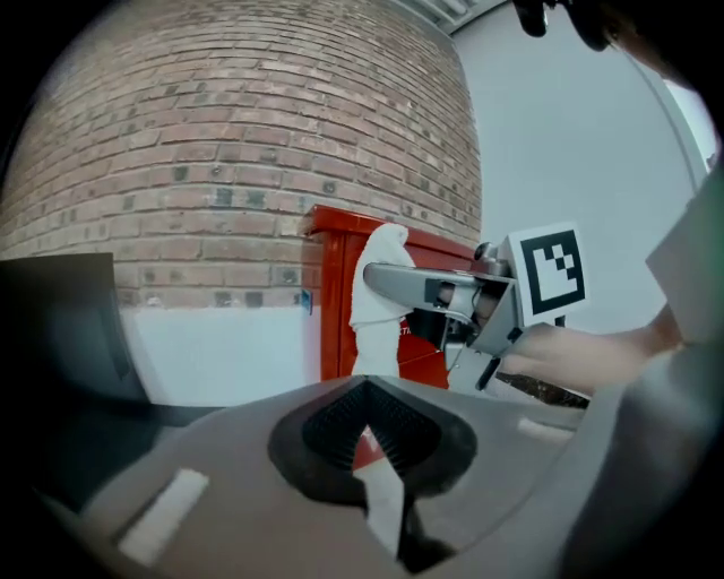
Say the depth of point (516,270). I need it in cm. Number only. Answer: 9.0
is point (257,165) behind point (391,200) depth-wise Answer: No
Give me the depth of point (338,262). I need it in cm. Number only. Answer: 19.3
